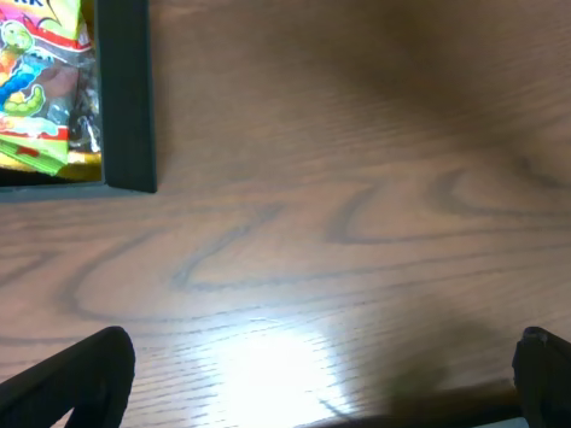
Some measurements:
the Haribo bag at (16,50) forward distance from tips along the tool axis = 8 in
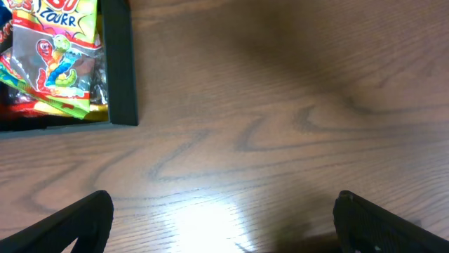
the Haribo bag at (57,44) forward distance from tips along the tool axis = 8 in
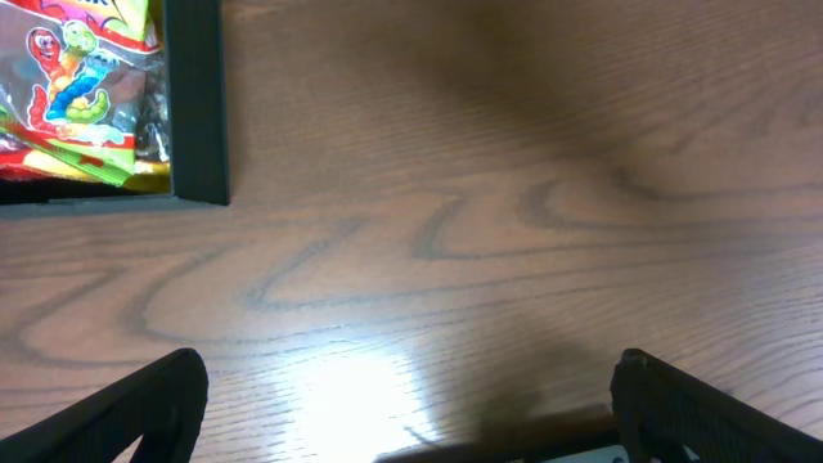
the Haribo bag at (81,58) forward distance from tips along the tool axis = 8 in
